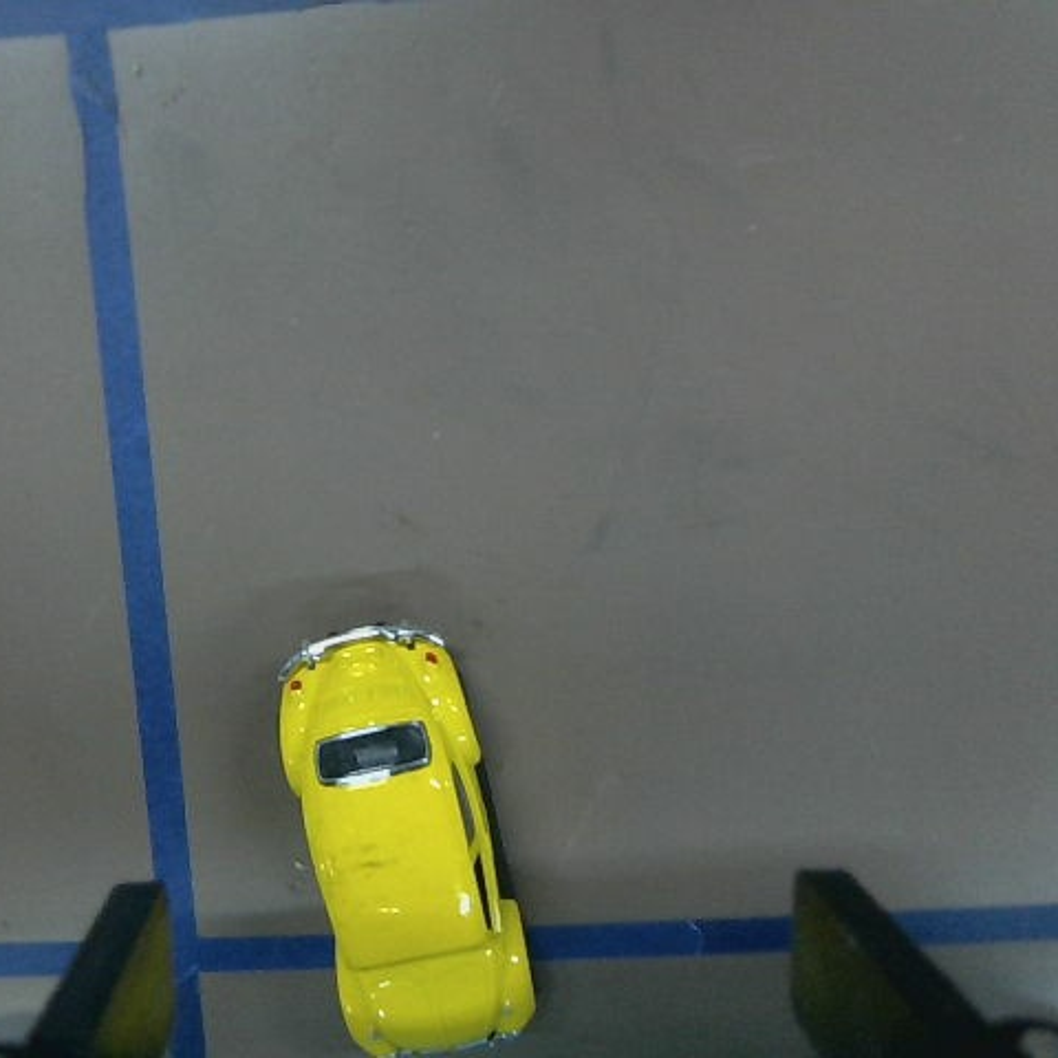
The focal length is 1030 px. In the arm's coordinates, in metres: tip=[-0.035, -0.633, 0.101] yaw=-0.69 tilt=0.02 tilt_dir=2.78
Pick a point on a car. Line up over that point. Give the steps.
Car: pixel (382, 754)
Spot straight below the gripper: (457, 740)
Error right in the image ≈ -0.017 m
Error up in the image ≈ -0.001 m
Image right, in the arm's axes = (cos(yaw), sin(yaw)) = (cos(-0.69), sin(-0.69)) = (0.771, -0.637)
Image up, in the arm's axes = (-sin(yaw), cos(yaw)) = (0.637, 0.771)
Move = error right × image right + error up × image up = -0.017 × (0.771, -0.637) + (-0.001) × (0.637, 0.771) = (-0.014, 0.010) m
New position = tip + move = (-0.035, -0.633) + (-0.014, 0.010) = (-0.049, -0.623) m
Length of the move = √((-0.014)² + 0.010²) = 0.017 m
Lined up to begin with (within 0.02 m)? 0.017 < 0.02, so yes
